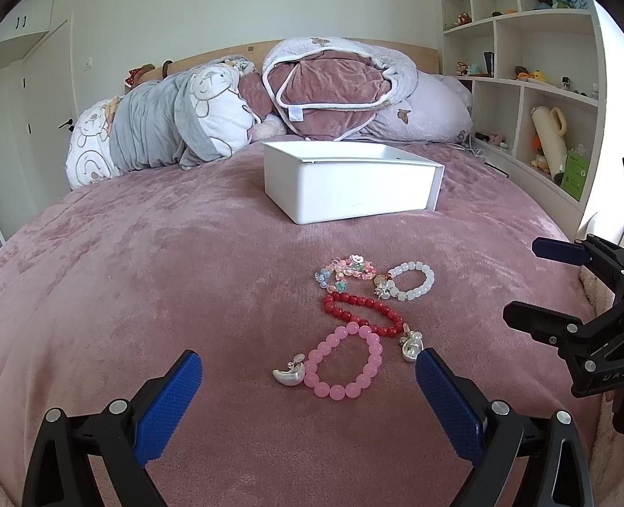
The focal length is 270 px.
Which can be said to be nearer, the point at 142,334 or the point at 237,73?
the point at 142,334

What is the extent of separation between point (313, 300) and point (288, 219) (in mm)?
174

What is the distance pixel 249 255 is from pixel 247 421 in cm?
18.9

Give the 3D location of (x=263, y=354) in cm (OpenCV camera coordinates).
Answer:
(-4.0, 8.2, 20.4)

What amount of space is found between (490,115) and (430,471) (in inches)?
52.63

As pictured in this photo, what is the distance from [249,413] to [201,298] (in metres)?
0.12

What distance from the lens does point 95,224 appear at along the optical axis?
484mm

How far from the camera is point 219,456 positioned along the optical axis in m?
0.13

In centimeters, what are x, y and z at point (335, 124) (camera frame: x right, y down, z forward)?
(8.7, -47.3, 89.1)

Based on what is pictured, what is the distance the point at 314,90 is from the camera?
0.80m

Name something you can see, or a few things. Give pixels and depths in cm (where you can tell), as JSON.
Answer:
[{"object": "multicoloured bracelet", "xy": [345, 272]}, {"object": "red bracelet", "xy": [365, 314]}, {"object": "pink blanket", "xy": [152, 282], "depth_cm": 23.2}, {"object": "white box", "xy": [349, 187], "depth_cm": 38.2}, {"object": "pink bracelet", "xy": [344, 361]}, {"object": "white bracelet", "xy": [412, 281]}]

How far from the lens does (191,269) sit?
255 mm

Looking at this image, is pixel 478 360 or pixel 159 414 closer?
pixel 159 414

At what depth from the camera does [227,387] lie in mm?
170

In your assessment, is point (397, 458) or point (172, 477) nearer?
point (172, 477)

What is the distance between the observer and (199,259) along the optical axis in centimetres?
27.2

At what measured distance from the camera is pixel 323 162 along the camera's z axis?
0.33m

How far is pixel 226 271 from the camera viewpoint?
0.880 ft
